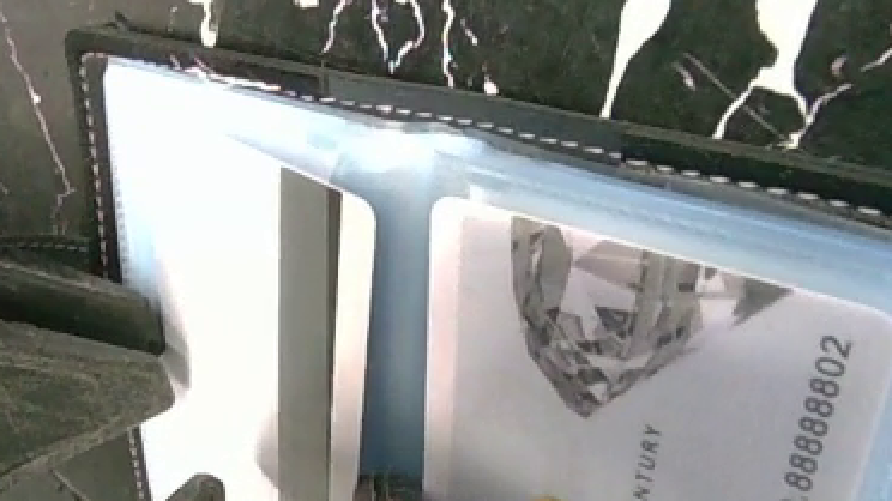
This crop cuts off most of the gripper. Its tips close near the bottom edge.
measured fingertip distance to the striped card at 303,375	1.8 cm
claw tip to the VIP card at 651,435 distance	6.1 cm
